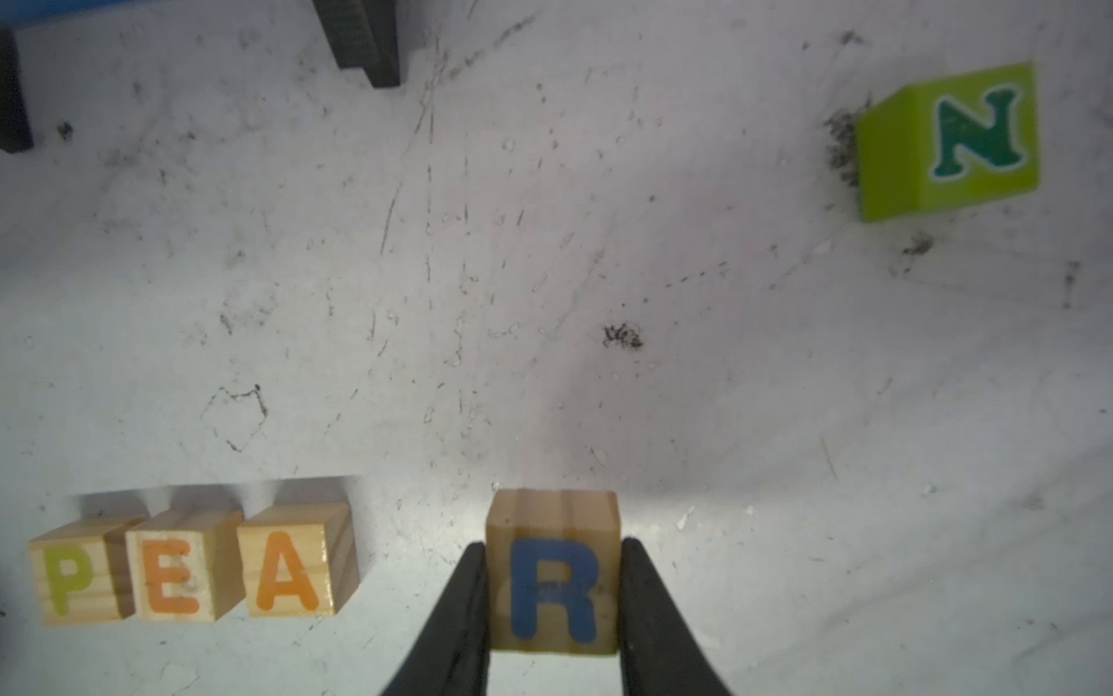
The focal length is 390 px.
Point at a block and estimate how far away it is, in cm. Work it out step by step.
Location: (554, 532)
Opposite edges: (487, 570), (619, 572)
Apparent size = sqrt((619 - 487)^2 + (572 - 570)^2) = 132 px
Real size ≈ 2.8 cm
Distance from the camera = focal length * real size / apparent size = 390 * 2.8 / 132 = 8.3 cm
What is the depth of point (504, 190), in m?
0.124
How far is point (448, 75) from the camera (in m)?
0.123
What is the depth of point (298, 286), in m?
0.133
